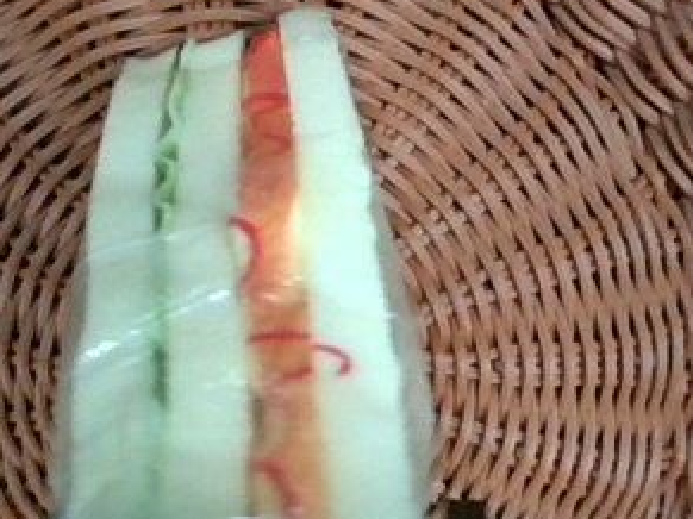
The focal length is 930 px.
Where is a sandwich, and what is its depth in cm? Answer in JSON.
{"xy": [241, 448], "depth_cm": 12.3}
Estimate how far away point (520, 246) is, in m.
0.22
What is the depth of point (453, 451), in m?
0.22
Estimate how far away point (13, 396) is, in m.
0.21
